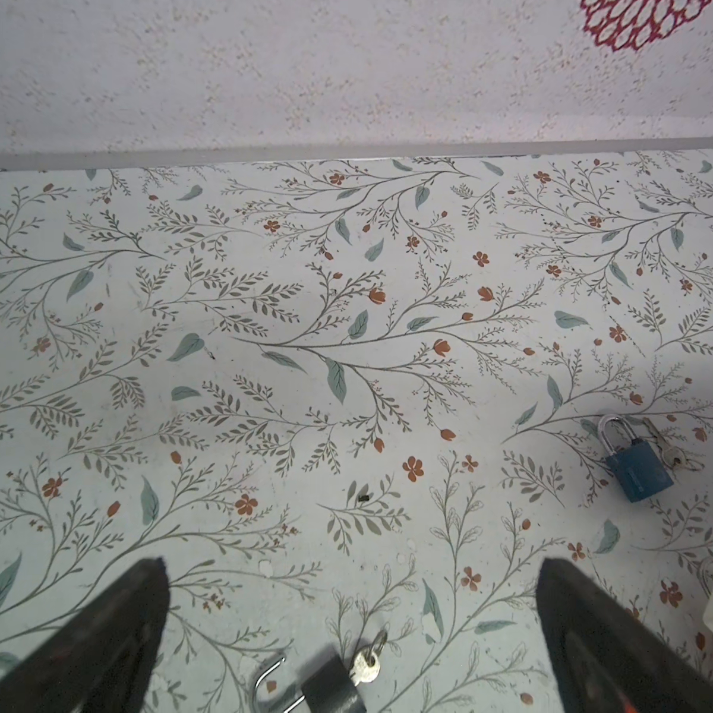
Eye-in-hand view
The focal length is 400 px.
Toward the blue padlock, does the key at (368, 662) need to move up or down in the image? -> Up
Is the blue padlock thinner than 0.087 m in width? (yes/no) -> Yes
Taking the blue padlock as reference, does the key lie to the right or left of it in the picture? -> Left
